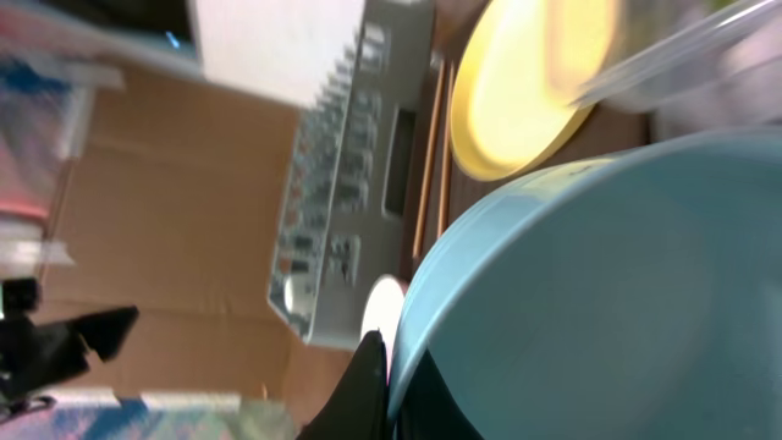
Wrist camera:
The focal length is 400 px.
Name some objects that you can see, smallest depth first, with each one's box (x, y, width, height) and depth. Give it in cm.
- clear plastic container: [546, 0, 236, 133], 19.2 cm
- yellow plate: [450, 0, 168, 181], 33.3 cm
- wooden chopstick: [437, 62, 19, 176], 41.6 cm
- gray dish rack: [268, 0, 167, 350], 48.5 cm
- cardboard box: [34, 68, 264, 330], 99.9 cm

